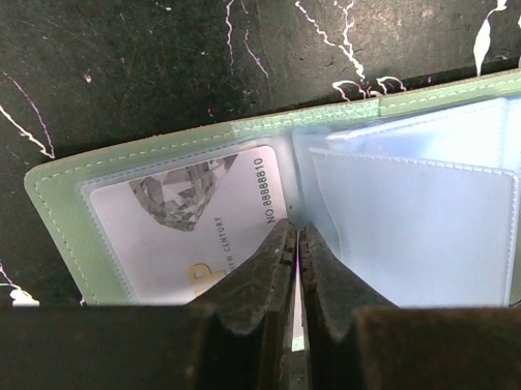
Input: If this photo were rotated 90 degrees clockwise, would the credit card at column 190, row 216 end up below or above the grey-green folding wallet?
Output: above
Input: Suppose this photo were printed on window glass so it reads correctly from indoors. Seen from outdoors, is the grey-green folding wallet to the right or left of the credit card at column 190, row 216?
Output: left
